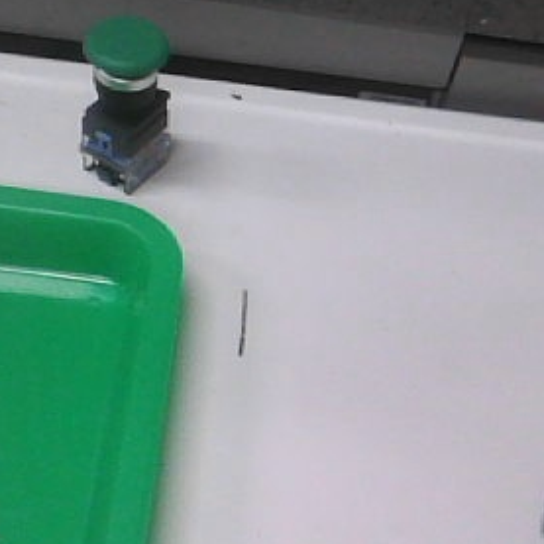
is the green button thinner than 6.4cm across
yes

